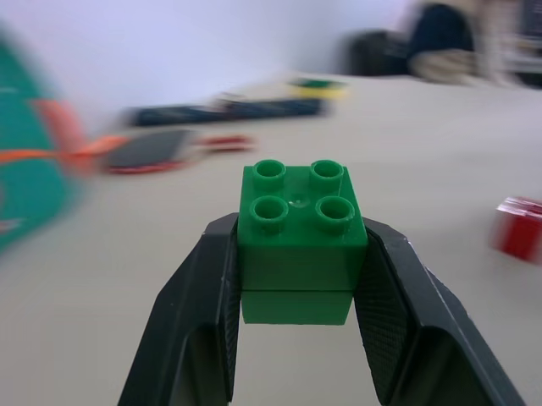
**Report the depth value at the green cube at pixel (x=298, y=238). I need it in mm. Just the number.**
81

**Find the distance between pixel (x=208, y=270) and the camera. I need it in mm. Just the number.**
68

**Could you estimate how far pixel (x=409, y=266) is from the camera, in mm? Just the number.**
68

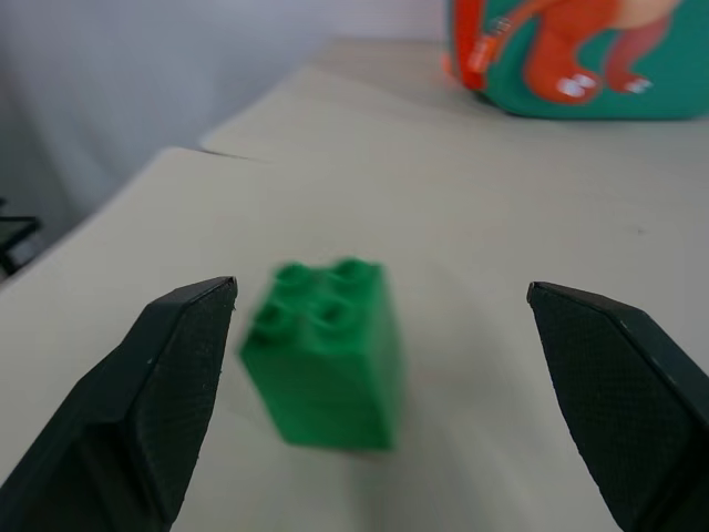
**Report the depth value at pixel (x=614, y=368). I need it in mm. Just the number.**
71

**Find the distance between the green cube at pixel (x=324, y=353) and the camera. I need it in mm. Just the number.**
105

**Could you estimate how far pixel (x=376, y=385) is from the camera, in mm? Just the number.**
111

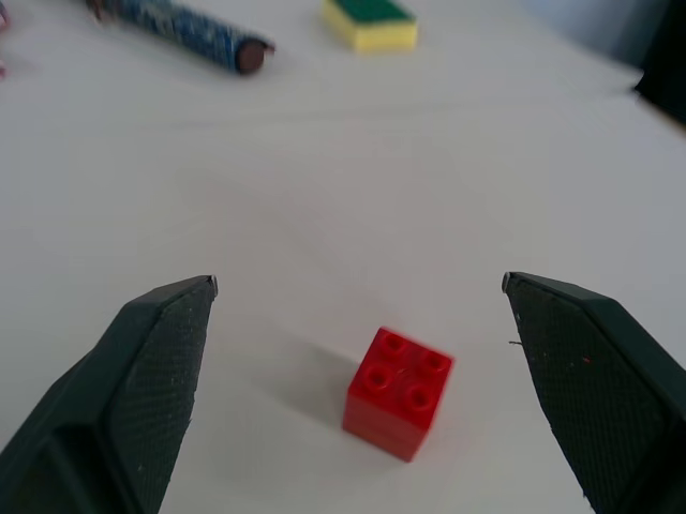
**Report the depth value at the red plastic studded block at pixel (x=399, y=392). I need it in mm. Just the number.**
150

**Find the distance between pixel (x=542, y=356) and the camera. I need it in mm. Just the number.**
87

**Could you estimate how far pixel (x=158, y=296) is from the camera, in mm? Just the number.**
82

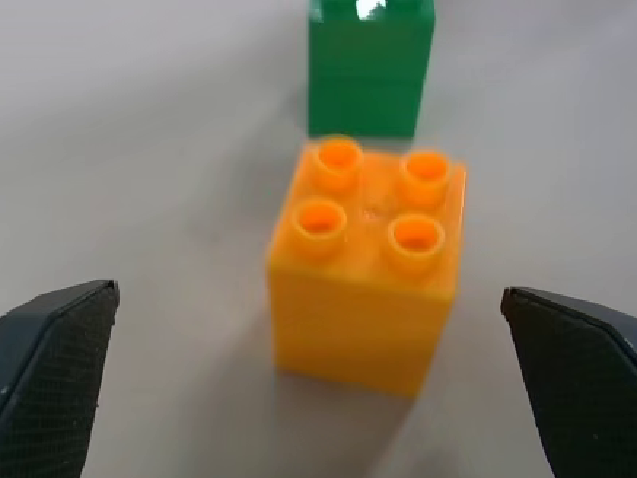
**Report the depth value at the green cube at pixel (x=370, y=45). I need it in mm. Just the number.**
163

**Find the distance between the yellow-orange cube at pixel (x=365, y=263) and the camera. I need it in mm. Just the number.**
106

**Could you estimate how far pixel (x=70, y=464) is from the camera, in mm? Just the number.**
73

